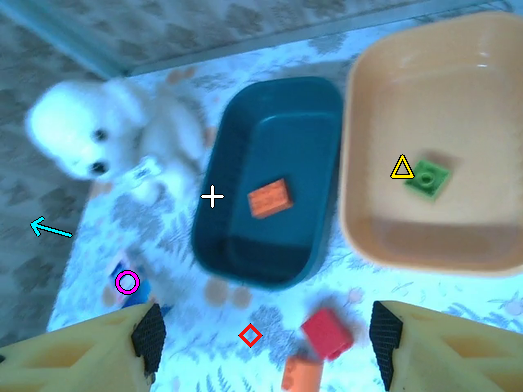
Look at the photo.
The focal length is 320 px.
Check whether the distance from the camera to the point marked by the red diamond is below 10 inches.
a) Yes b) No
b
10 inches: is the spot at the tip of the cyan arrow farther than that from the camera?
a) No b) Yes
b
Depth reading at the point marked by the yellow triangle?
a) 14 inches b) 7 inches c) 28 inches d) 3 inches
a
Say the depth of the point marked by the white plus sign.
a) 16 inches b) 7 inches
a
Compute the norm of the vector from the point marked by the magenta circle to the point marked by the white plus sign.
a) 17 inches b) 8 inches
b
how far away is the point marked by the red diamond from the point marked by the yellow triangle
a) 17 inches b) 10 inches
b
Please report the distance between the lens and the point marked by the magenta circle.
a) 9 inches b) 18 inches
b
